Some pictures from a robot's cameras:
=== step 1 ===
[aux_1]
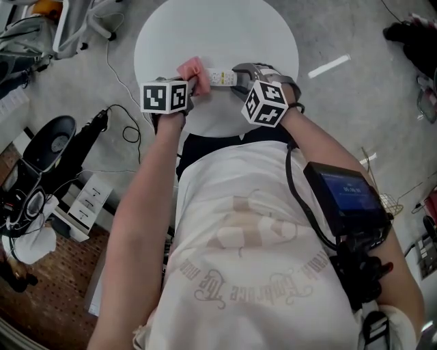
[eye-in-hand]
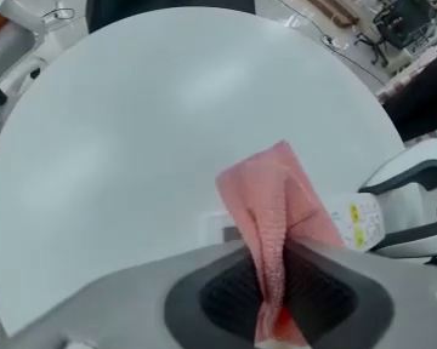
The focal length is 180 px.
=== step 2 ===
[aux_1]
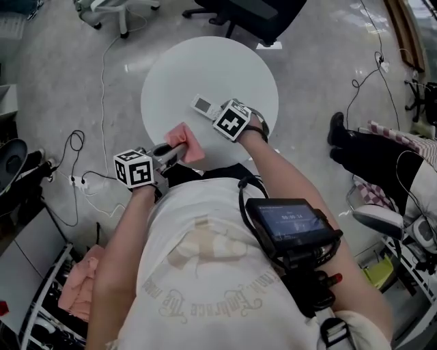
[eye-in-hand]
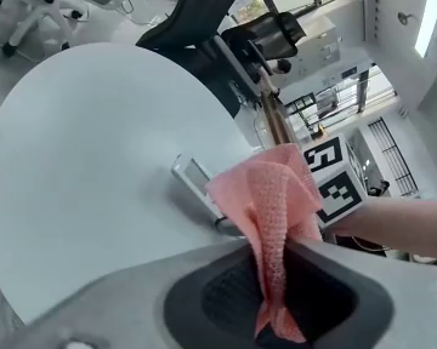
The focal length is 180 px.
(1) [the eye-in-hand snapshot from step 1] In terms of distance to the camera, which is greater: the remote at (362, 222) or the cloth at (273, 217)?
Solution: the remote
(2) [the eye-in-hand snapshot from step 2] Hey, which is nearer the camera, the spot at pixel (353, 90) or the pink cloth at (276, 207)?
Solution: the pink cloth at (276, 207)
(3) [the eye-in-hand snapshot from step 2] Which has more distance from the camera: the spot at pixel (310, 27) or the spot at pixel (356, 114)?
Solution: the spot at pixel (356, 114)
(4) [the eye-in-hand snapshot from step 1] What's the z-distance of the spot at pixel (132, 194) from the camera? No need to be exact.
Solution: 131 mm
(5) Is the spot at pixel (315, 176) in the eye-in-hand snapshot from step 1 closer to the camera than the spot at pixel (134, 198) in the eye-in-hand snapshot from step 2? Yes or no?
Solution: yes
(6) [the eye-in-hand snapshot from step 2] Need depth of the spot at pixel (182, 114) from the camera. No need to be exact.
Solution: 311 mm
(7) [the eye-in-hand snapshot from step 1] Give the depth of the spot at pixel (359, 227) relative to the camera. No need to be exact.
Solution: 120 mm
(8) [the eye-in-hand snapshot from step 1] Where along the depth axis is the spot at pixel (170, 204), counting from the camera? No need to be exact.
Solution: 135 mm
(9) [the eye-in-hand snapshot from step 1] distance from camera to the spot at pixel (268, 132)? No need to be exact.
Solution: 163 mm
